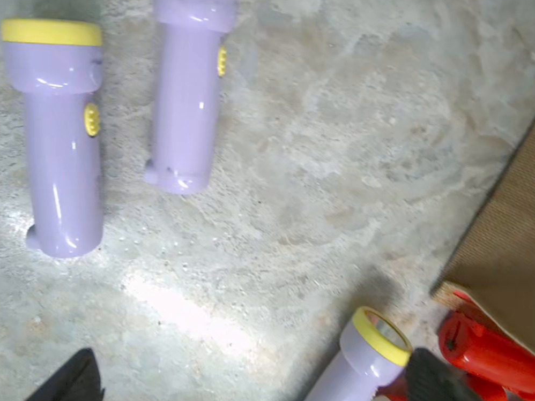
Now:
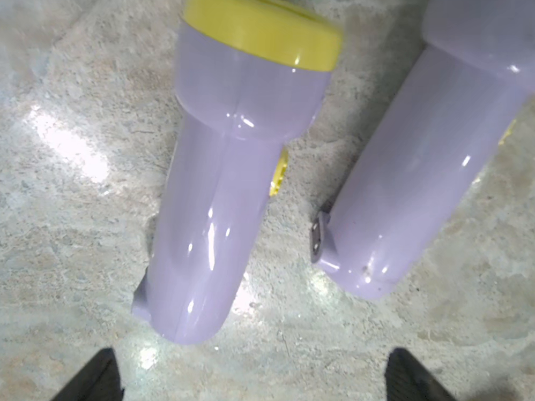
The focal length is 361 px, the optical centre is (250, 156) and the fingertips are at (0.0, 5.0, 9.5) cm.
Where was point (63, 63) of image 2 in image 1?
out of view
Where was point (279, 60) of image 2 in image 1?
[58, 42]
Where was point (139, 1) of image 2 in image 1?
out of view
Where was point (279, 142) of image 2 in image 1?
[80, 94]
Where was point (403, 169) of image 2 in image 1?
[168, 97]
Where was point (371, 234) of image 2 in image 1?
[166, 146]
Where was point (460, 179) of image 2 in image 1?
[206, 95]
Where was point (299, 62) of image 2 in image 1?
[72, 42]
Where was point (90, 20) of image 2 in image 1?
out of view
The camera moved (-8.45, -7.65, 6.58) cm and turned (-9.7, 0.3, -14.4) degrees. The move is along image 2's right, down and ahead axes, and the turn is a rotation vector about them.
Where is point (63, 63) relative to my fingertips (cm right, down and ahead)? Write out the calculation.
Match in image 1: out of view, so can't triangulate
Depth ~ 12.6 cm
Right of the camera ~ -6.5 cm
Down from the camera ~ -3.0 cm
From the fingertips = (right, down, depth) - fingertips = (-6.5, -3.0, 12.6) - (0.0, 5.0, 9.5) = (-6.5, -8.0, 3.1) cm
Is that point where the fingertips would close? no
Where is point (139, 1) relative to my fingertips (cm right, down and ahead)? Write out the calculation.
Match in image 1: out of view, so can't triangulate
Depth ~ 12.1 cm
Right of the camera ~ -3.7 cm
Down from the camera ~ -4.9 cm
From the fingertips = (right, down, depth) - fingertips = (-3.7, -4.9, 12.1) - (0.0, 5.0, 9.5) = (-3.7, -9.9, 2.6) cm
Is that point where the fingertips would close? no
